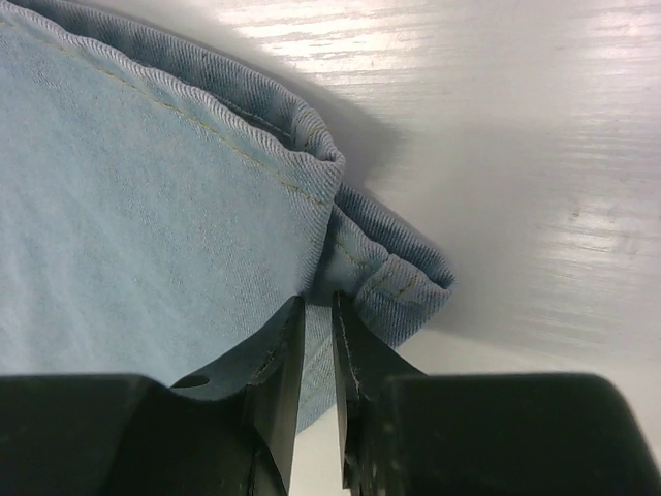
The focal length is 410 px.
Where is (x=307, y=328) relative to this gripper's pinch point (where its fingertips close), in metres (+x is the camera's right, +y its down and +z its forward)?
(-0.004, 0.010, 0.006)

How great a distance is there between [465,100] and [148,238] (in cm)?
13.1

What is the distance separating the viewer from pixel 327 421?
0.19 meters

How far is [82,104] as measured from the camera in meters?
0.14

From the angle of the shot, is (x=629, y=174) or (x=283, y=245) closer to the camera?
(x=629, y=174)

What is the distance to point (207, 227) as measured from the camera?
0.15m

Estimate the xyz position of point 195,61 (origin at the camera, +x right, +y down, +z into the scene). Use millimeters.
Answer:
(-42, -58, 124)

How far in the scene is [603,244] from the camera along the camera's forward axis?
0.11 meters

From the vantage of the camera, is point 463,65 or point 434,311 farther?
point 434,311

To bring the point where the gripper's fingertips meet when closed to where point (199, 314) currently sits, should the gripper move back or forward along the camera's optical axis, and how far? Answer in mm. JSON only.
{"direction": "forward", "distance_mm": 28}

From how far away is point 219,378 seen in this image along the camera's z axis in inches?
2.97

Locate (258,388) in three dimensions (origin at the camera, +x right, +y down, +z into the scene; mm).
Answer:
(-12, 23, 68)

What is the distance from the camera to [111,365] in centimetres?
22.1

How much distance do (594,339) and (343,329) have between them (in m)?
0.08

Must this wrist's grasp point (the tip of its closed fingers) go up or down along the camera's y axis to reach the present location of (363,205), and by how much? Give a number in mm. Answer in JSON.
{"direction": "up", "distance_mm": 34}

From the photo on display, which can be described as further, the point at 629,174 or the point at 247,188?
the point at 247,188

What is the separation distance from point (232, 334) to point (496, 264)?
10.9 centimetres

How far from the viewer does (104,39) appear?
0.432ft

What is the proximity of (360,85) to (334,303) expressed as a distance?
0.07 m

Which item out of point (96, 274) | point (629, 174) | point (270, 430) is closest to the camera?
point (270, 430)

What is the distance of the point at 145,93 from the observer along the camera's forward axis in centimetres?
13.3

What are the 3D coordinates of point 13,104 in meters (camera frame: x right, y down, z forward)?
(-0.124, -0.057, 0.157)

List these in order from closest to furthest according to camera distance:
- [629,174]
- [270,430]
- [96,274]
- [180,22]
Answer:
[270,430] → [629,174] → [180,22] → [96,274]

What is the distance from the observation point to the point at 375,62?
0.359 feet

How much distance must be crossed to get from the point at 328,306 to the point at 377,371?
6.8cm

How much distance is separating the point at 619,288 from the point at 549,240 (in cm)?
2.4

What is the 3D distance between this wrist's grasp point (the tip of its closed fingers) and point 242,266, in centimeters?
3.2
